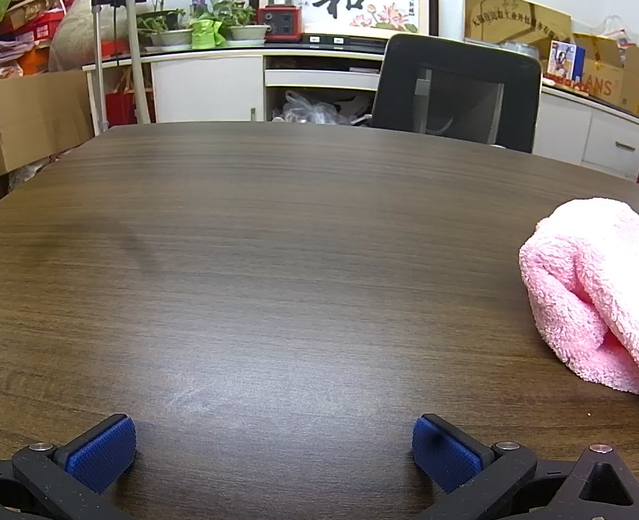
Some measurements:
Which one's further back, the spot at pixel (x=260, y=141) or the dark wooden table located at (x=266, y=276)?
the spot at pixel (x=260, y=141)
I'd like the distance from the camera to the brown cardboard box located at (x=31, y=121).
114.6 cm
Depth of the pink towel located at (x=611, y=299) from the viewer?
15.9 cm
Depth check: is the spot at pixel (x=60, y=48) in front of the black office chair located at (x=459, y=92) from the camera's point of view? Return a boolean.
false
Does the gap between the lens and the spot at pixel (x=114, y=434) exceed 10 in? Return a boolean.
false
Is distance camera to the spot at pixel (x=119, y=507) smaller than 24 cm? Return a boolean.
true
